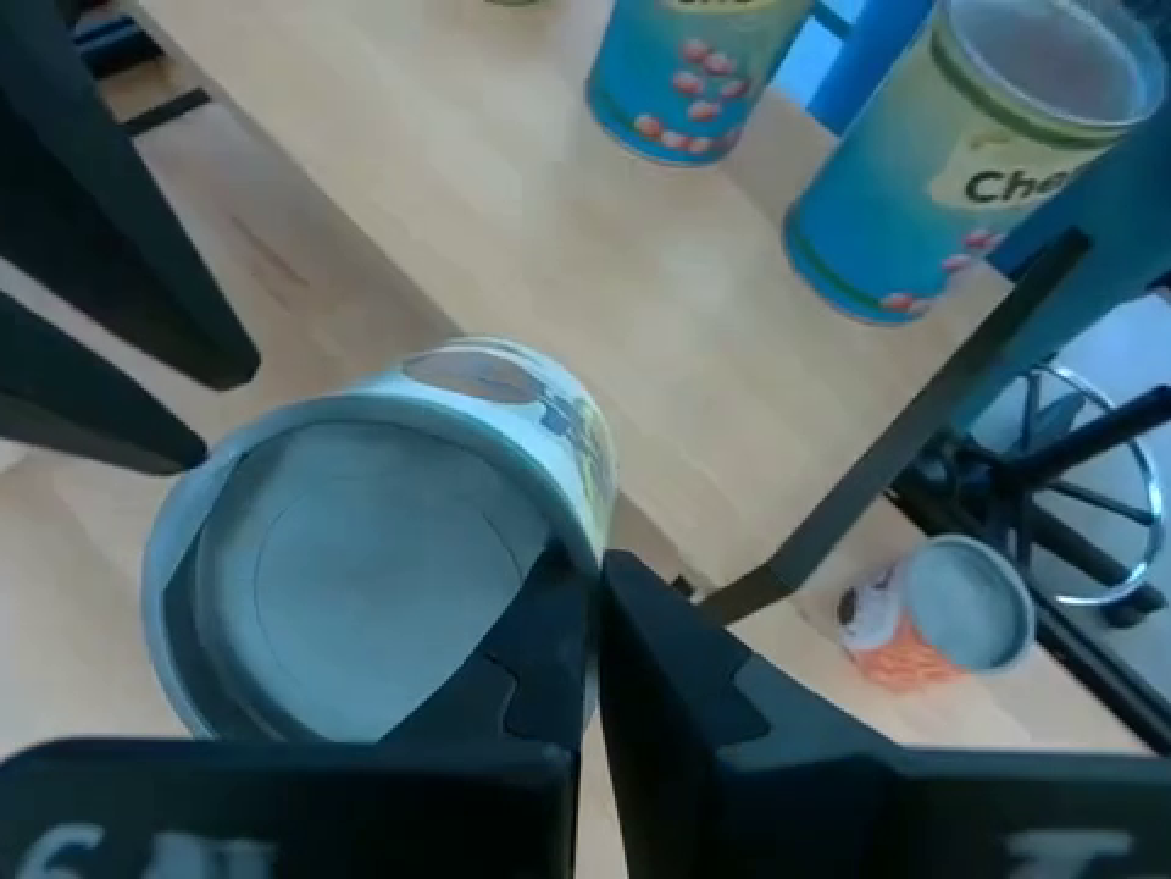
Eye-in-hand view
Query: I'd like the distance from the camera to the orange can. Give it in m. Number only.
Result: 0.356
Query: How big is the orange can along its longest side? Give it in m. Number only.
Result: 0.084
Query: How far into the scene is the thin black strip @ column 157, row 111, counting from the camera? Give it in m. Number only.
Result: 0.463
